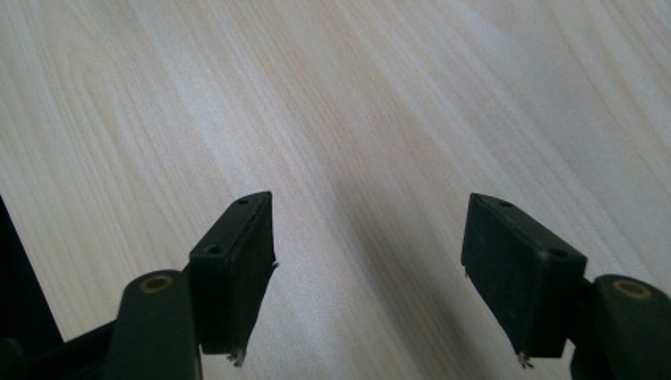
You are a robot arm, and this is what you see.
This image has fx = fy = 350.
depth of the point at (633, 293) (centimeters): 6.2
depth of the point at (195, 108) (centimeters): 15.4
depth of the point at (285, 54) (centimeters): 14.8
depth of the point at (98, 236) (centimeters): 15.9
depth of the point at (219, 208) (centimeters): 15.0
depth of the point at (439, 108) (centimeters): 13.6
